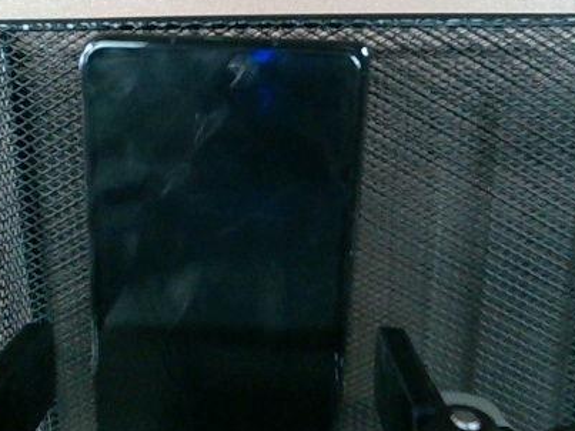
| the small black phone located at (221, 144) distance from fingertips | 6.5 cm. |
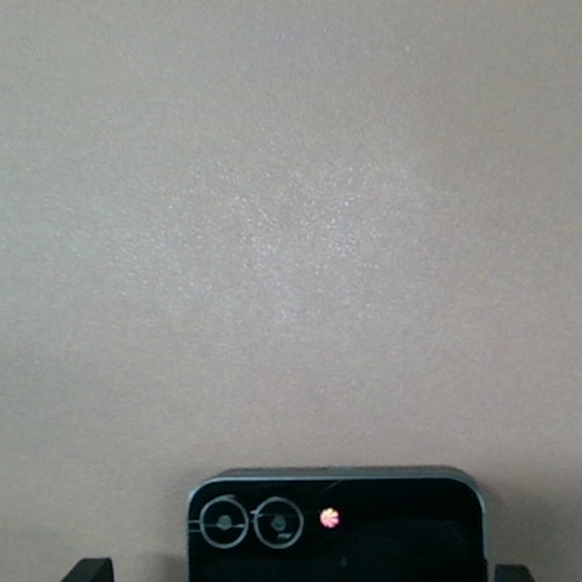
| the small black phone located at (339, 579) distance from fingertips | 1.2 cm. |
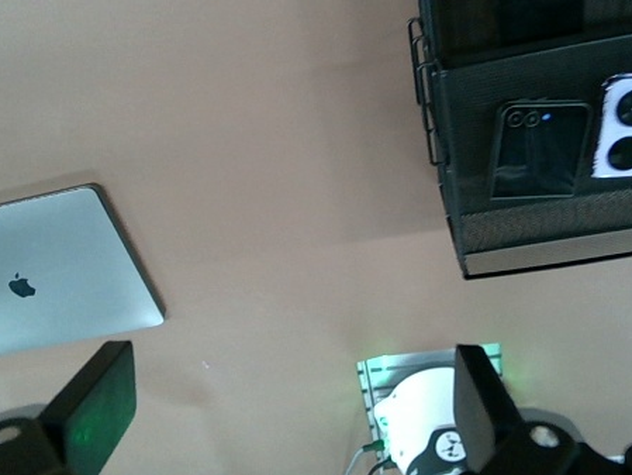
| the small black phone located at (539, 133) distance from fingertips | 32.1 cm. |
